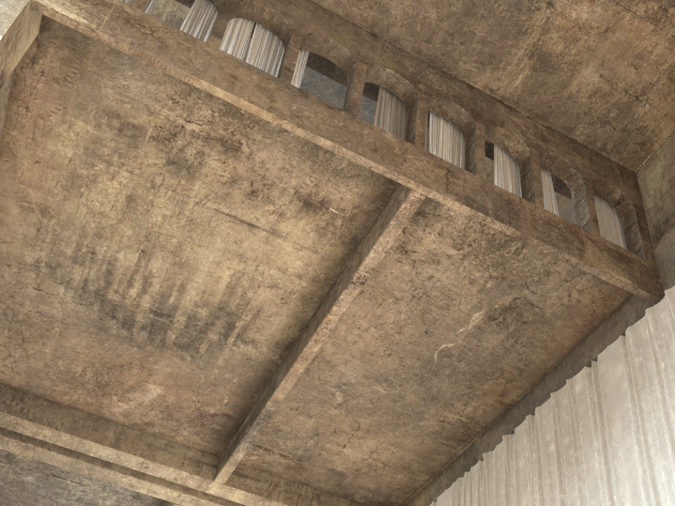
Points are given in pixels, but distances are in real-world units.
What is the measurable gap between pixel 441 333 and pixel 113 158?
5.07 meters

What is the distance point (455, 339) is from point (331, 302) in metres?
2.08

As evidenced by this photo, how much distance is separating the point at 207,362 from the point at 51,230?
3.08 meters

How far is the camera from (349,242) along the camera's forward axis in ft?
36.3

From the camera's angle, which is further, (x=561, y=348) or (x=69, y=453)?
(x=69, y=453)

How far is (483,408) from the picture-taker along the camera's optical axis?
13.0 meters

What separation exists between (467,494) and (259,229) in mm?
5385

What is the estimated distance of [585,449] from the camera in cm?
1028

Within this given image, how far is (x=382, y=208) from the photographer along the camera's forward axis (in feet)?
34.9

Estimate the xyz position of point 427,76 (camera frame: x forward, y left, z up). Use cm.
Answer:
(1146, -121, 231)

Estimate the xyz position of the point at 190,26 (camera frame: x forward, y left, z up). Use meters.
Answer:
(10.26, 1.72, 2.60)

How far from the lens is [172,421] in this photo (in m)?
14.0

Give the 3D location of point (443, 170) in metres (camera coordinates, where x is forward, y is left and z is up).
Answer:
(10.08, -1.27, 0.97)

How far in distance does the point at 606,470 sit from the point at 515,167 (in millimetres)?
4375

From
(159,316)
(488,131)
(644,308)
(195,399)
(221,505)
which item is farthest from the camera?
(221,505)

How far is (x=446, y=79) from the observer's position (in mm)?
11663

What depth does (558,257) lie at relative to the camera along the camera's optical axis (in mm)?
10130

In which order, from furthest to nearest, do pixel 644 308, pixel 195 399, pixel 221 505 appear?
pixel 221 505 > pixel 195 399 > pixel 644 308

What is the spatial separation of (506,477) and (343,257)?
4082 millimetres

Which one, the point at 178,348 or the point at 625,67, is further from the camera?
the point at 178,348

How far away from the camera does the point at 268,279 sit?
11.6 m

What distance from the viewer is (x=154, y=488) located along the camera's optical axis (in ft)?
47.6

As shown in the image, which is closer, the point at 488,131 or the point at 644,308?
the point at 644,308
